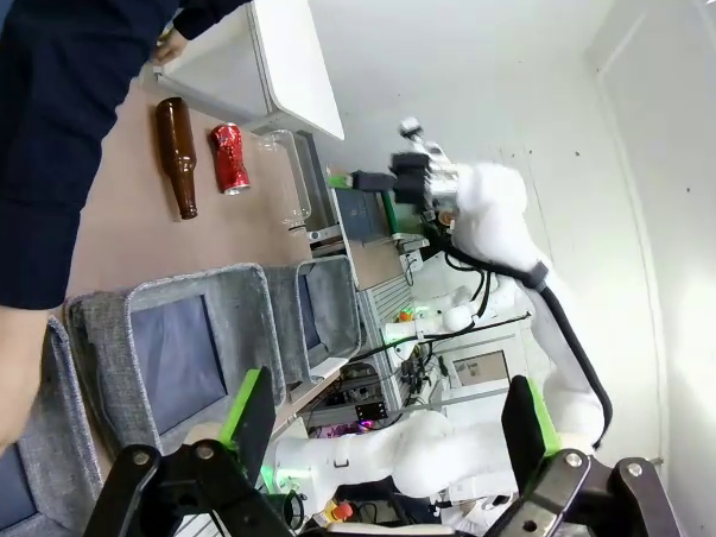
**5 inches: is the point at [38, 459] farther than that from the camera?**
Yes.

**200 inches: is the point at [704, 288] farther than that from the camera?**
No.

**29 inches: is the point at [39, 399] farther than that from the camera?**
No.

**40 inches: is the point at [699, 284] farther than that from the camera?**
Yes.

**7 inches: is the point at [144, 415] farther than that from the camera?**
Yes.

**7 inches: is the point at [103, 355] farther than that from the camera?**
Yes.

